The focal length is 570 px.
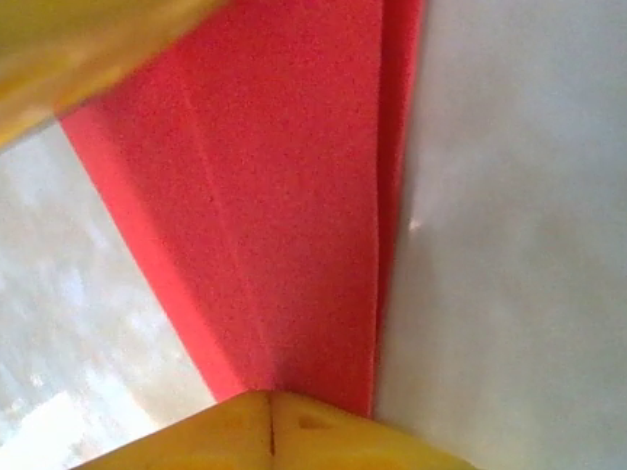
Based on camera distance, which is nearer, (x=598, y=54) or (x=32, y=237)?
(x=598, y=54)

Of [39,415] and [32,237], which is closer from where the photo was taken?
[32,237]

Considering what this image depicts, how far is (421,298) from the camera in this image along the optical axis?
70 mm

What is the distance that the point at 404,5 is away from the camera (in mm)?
57

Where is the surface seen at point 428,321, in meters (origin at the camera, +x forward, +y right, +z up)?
(0.071, 0.014, -0.010)

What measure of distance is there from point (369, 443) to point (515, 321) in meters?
0.025

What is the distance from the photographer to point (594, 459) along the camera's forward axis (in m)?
0.064

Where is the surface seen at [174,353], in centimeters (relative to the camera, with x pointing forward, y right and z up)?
(11.1, -2.7, -2.3)

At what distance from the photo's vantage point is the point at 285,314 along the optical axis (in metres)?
0.085

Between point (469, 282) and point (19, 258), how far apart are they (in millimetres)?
123

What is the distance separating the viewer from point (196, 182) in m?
0.086

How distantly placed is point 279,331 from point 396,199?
3.1 centimetres

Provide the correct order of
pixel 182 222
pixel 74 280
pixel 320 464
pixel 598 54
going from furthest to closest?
pixel 74 280 → pixel 182 222 → pixel 320 464 → pixel 598 54

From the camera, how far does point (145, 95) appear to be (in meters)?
0.086

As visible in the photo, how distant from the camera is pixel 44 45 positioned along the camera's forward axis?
0.040 metres

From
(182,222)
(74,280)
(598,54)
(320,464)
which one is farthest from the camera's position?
(74,280)

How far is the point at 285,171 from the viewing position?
0.075m

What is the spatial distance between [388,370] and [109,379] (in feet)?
0.272

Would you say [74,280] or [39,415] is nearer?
[74,280]

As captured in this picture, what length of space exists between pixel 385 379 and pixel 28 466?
0.184m

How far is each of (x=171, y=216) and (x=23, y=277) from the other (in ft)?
0.250

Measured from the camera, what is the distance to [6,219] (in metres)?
0.141

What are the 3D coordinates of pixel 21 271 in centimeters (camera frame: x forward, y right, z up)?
(14.7, -7.8, -1.0)
